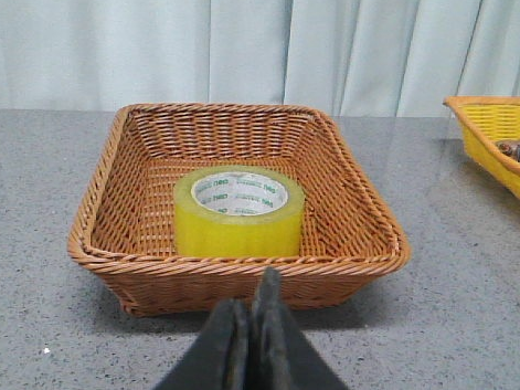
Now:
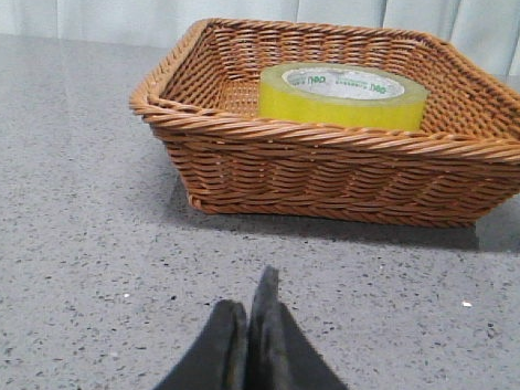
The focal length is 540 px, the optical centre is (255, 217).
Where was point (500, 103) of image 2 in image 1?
[361, 199]
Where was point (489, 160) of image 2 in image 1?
[340, 275]
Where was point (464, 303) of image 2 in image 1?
hidden
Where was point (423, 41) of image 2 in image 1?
[313, 117]
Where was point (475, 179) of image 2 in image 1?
[333, 283]
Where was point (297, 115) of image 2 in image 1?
[203, 232]
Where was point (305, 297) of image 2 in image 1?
out of view
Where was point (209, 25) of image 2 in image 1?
[129, 113]
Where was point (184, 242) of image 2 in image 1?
[120, 350]
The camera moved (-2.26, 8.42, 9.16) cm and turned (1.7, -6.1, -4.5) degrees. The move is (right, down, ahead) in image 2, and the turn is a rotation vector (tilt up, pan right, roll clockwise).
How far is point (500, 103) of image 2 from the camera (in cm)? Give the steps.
Same point in image 1: (361, 199)
Lens distortion: small
Corrected for the turn = (361, 199) rotated by (-1.7, 6.1, 4.5) degrees = (423, 226)
Parallax in y = 226 - 103 = 123 px
Pixels from centre = 226 - 217 = 9 px
Depth = (focal length · move down - pixels from centre · move ahead) / parallax = (540 · 8.42 - 9 · 9.16) / 123 = (4546.8 - 82.44) / 123 = 4464.36 / 123 = 36.3 cm
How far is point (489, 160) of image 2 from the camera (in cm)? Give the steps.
Same point in image 1: (340, 275)
Lens distortion: small
Corrected for the turn = (340, 275) rotated by (-1.7, 6.1, 4.5) degrees = (395, 302)
Parallax in y = 302 - 160 = 142 px
Pixels from centre = 302 - 217 = 85 px
Depth = (focal length · move down - pixels from centre · move ahead) / parallax = (540 · 8.42 - 85 · 9.16) / 142 = (4546.8 - 778.6) / 142 = 3768.2 / 142 = 26.5 cm
